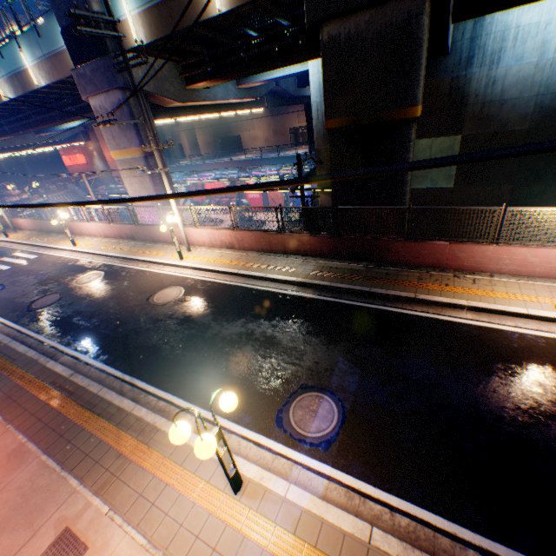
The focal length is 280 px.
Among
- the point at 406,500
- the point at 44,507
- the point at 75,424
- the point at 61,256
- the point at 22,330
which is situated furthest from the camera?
the point at 61,256

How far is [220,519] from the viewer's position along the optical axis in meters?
4.53

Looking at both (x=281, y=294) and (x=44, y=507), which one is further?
(x=281, y=294)

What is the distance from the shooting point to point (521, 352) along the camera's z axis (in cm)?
669

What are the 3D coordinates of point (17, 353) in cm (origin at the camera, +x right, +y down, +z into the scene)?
(-865, 250, 924)

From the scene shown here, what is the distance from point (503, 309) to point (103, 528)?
402 inches

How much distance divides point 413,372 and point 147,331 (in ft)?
27.2

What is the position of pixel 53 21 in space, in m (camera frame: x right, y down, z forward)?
(-12.10, -13.83, 14.98)

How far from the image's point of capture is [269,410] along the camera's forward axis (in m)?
6.32

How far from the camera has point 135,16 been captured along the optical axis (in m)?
12.8

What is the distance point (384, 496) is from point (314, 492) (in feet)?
3.79

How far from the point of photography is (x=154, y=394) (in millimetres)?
7188

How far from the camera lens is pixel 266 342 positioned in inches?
325

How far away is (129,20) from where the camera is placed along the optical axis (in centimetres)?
1286

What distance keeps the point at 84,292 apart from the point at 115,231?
6712 millimetres

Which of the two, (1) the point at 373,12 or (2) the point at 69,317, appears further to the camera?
(2) the point at 69,317

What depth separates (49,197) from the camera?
41312 mm

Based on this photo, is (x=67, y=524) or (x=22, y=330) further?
(x=22, y=330)

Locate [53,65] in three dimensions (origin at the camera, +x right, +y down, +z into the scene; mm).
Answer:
(-13430, -12703, 16625)

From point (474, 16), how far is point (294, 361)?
15.4 m

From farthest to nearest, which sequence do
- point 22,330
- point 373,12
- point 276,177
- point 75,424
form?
point 276,177
point 22,330
point 373,12
point 75,424

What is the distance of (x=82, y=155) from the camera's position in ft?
149

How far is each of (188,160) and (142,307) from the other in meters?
63.1
